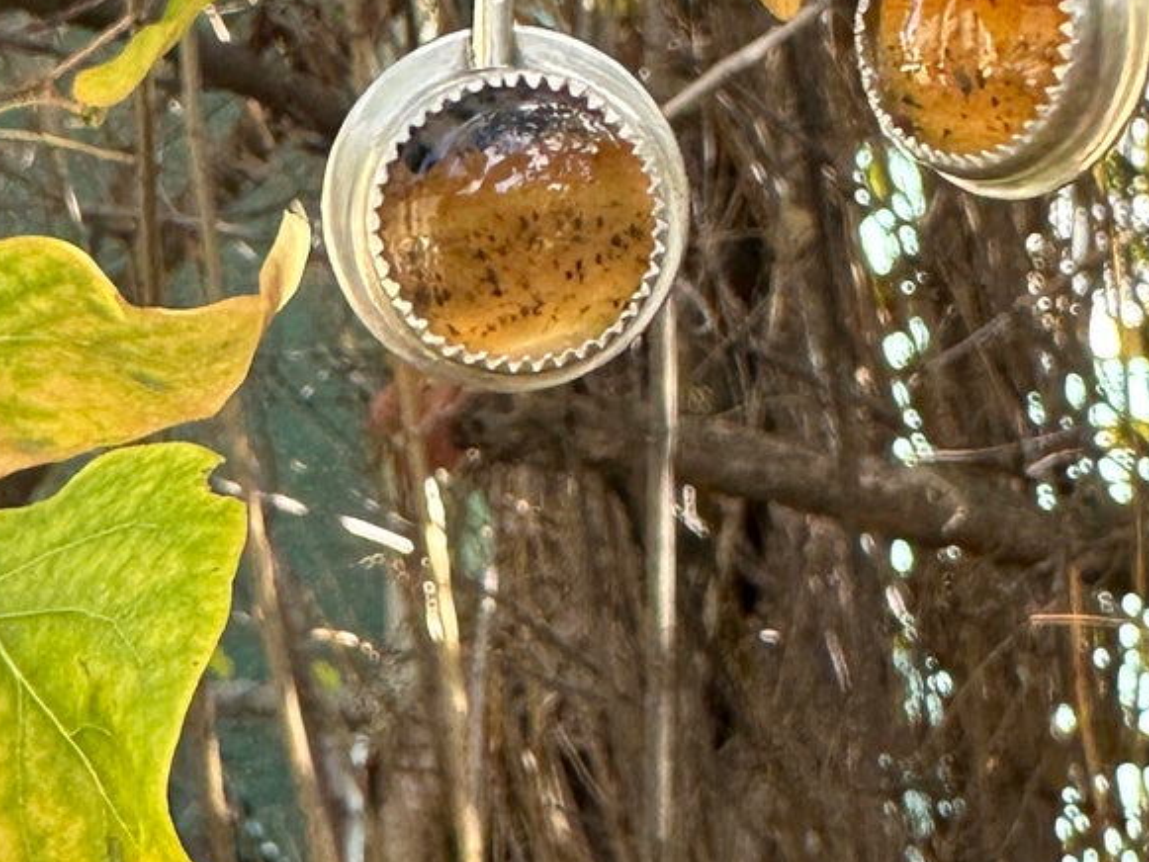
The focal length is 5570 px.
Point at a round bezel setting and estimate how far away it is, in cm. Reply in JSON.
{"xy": [451, 103], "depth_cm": 26.6}
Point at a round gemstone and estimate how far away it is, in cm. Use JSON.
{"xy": [517, 222], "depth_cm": 26.4}
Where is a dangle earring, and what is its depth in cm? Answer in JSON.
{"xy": [495, 111], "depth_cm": 26.6}
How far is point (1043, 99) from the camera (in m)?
0.282
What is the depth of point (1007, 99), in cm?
28.3
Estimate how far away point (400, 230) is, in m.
0.266
